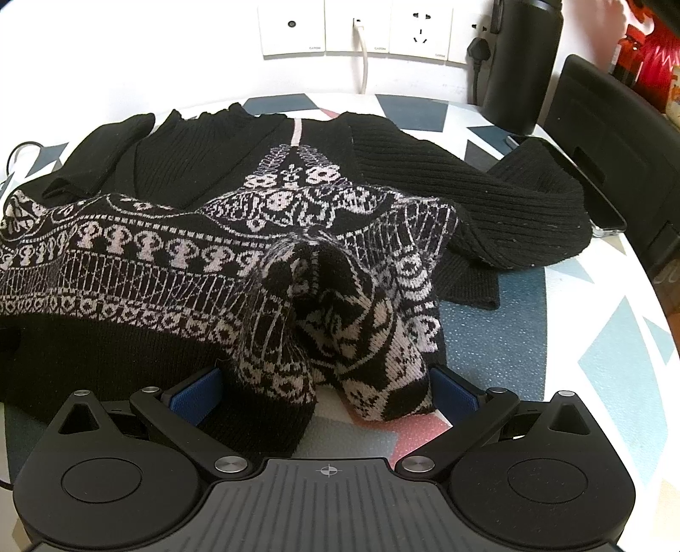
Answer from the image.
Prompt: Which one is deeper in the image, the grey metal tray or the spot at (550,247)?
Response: No grey metal tray in view

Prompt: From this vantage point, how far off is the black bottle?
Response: ~25.1cm

